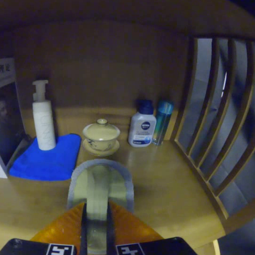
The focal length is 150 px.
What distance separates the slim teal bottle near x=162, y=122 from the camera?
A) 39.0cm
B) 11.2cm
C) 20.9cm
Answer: A
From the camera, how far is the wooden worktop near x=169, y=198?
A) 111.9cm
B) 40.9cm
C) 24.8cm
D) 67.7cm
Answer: C
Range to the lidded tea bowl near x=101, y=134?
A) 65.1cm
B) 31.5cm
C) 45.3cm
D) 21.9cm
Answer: B
